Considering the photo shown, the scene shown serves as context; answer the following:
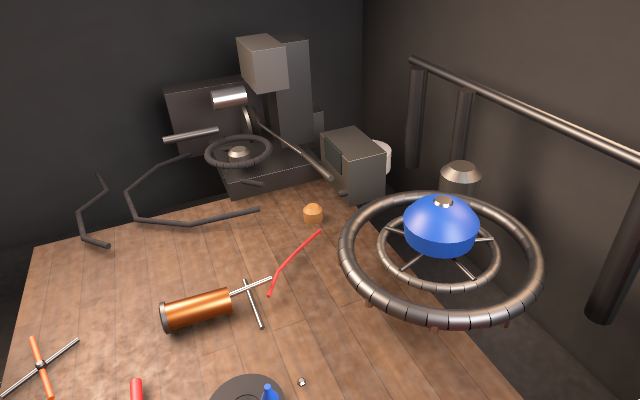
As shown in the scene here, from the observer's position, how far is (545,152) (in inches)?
82.37

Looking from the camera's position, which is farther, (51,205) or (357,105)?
(357,105)

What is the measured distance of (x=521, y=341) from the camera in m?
2.36

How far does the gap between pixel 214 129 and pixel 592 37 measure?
6.015 ft

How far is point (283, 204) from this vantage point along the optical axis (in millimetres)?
2342

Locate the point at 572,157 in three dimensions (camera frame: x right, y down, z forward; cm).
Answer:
(115.9, -19.5, 195.7)

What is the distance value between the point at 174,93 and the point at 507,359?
2.43 metres

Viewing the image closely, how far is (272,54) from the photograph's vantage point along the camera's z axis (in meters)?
2.14

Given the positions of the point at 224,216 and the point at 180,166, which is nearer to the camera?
the point at 224,216

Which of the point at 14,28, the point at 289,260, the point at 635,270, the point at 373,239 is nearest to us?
the point at 635,270

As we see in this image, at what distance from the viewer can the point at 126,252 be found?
6.779 ft

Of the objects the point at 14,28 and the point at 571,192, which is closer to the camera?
the point at 571,192

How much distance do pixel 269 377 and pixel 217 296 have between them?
37.6 cm

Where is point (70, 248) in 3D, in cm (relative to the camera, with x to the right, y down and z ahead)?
(-123.6, 24.0, 211.3)

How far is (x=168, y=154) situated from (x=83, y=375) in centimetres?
216.5

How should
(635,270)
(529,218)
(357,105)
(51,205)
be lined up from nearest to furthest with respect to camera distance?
(635,270)
(529,218)
(51,205)
(357,105)

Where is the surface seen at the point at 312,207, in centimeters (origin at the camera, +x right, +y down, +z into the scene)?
(-3.8, 3.8, 216.4)

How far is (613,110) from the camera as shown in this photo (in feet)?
5.66

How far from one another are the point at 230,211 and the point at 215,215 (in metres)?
0.08

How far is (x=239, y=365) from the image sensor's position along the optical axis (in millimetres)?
1515

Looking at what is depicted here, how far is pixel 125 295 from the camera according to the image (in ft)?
6.00

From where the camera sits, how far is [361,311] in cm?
169.1

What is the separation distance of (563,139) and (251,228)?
1.55 meters
